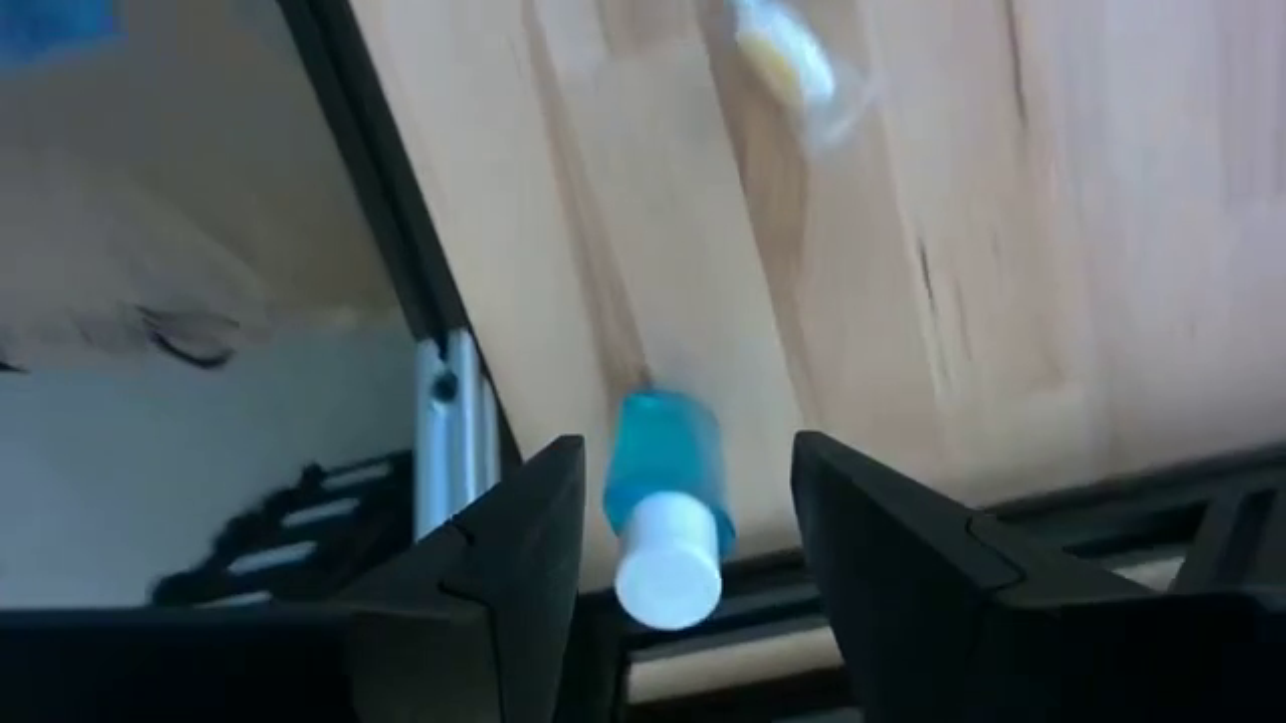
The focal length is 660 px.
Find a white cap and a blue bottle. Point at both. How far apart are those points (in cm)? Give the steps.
White cap: pixel (668, 571), depth ≈ 15.2 cm
Blue bottle: pixel (664, 495), depth ≈ 16.9 cm
Gap in the image plane ≈ 1.4 cm
Depth gap = 16.9 − 15.2 = 1.7 cm
Distance = √(gap in the image plane² + depth gap²) = √(1.4² + 1.7²) = 2.2 cm
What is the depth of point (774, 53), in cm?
18.8
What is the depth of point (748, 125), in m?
0.201
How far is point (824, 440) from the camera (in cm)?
10.4
